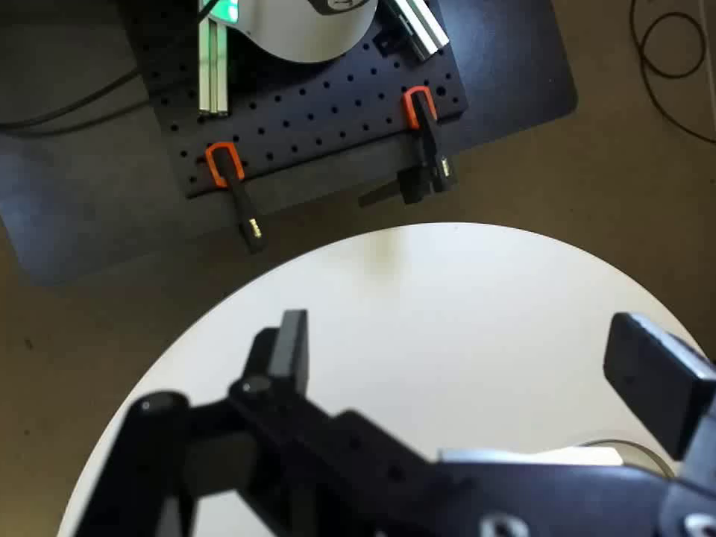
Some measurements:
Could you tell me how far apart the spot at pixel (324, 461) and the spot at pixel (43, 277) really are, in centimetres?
Approximately 53.9 centimetres

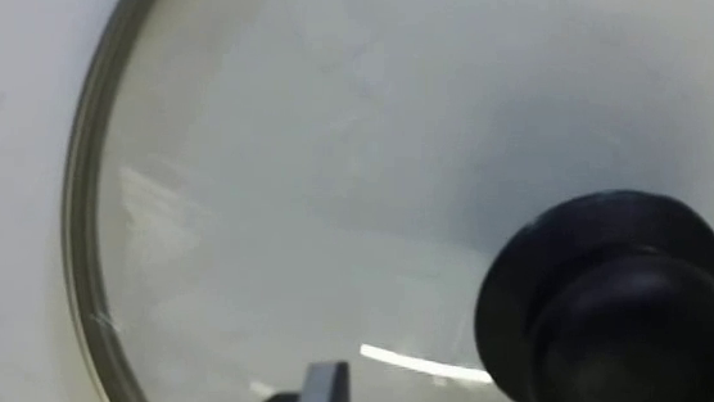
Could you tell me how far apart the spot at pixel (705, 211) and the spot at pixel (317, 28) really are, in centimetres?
Approximately 10.9 centimetres

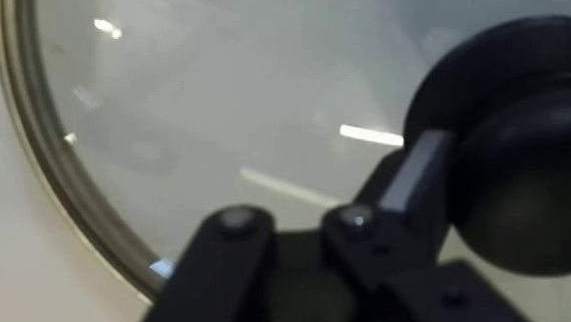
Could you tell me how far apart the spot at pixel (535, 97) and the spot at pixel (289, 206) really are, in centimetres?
Approximately 10.0 centimetres

